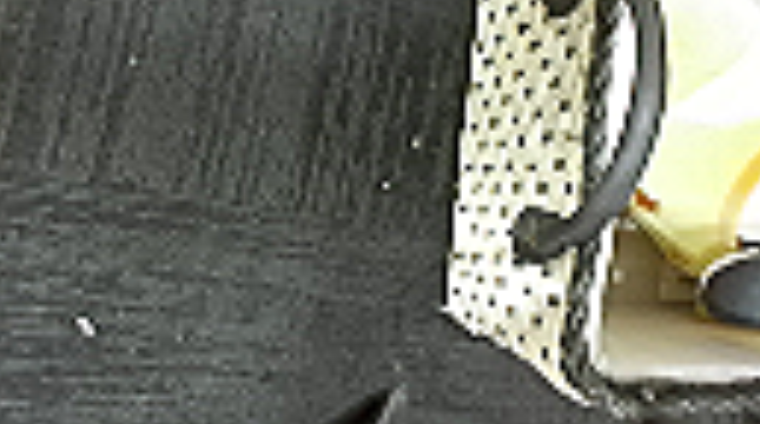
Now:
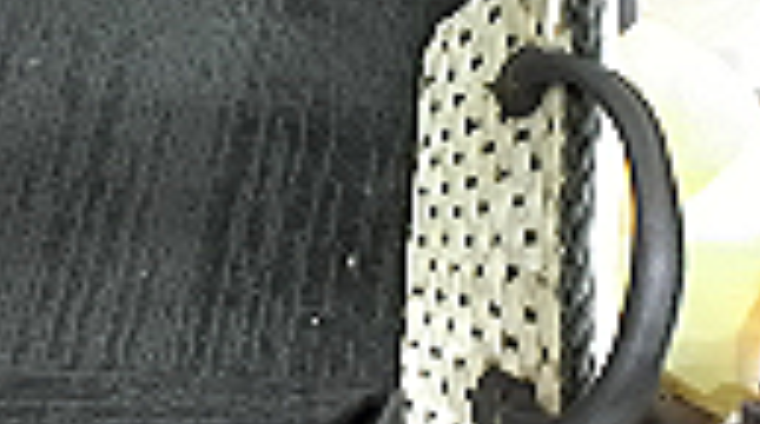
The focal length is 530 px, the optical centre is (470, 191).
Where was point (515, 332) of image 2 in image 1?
[547, 179]
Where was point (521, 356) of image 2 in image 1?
[550, 195]
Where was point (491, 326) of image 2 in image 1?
[528, 179]
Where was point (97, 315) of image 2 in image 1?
[230, 161]
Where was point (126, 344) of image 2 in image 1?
[251, 186]
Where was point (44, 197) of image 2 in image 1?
[192, 70]
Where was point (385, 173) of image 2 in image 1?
[446, 72]
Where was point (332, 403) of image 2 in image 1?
[398, 250]
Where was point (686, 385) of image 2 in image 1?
[682, 250]
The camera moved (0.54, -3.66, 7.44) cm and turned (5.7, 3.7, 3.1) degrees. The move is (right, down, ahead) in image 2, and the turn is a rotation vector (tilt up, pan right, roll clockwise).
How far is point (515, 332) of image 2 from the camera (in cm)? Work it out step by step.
Match in image 1: (547, 179)
Lens distortion: small
Corrected for the turn = (547, 179) rotated by (-5.7, -3.7, -3.1) degrees = (513, 228)
Parallax in y = 228 − 332 = -104 px
Pixels from centre = 228 − 191 = 37 px
Depth = (focal length × move down − pixels from centre × move ahead) / parallax = (530 × (-3.66) − 37 × 7.44) / (-104) = (-1939.8 − 275.28) / (-104) = -2215.08 / (-104) = 21.3 cm
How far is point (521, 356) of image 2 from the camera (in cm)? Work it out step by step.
Match in image 1: (550, 195)
Lens distortion: small
Corrected for the turn = (550, 195) rotated by (-5.7, -3.7, -3.1) degrees = (517, 244)
Parallax in y = 244 − 356 = -112 px
Pixels from centre = 244 − 191 = 53 px
Depth = (focal length × move down − pixels from centre × move ahead) / parallax = (530 × (-3.66) − 53 × 7.44) / (-112) = (-1939.8 − 394.32) / (-112) = -2334.12 / (-112) = 20.8 cm
